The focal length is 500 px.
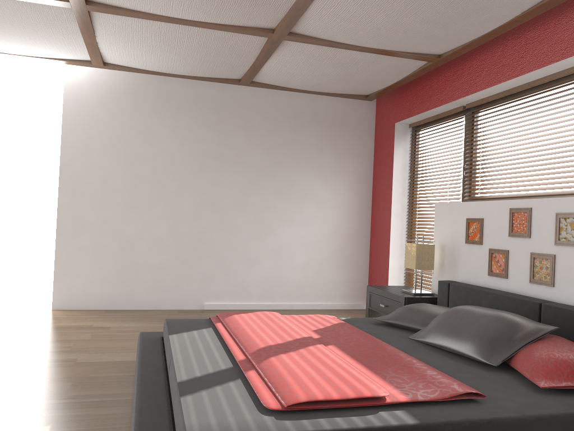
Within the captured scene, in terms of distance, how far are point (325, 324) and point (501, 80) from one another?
7.52 feet

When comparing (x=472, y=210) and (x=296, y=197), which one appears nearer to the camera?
(x=472, y=210)

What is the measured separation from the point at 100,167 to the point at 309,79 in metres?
2.28

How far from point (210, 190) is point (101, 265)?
1351 millimetres

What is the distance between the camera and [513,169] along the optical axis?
385 centimetres

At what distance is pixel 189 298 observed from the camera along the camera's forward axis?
5286 mm

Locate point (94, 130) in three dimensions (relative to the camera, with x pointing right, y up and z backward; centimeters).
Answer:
(-195, 86, -503)

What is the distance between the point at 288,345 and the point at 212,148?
330 centimetres

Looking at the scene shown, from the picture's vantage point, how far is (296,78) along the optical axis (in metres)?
4.71

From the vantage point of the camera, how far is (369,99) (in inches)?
215

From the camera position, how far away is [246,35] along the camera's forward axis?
3783 millimetres

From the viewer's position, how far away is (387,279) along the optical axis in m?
5.40

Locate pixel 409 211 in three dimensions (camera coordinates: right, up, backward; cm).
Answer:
(131, 4, -534)

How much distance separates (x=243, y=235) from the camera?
544 cm

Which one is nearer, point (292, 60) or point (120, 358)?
point (120, 358)

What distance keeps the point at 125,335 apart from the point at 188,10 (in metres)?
2.51

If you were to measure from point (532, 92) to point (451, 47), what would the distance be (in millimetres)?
697

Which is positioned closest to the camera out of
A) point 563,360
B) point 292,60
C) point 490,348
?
point 563,360

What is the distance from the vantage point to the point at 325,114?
5704 mm

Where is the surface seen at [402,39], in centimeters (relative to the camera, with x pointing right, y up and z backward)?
(83, 128, -360)

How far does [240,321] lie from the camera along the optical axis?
2.97 meters

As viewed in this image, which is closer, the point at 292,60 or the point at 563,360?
the point at 563,360

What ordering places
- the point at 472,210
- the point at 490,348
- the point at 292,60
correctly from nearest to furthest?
the point at 490,348 < the point at 472,210 < the point at 292,60
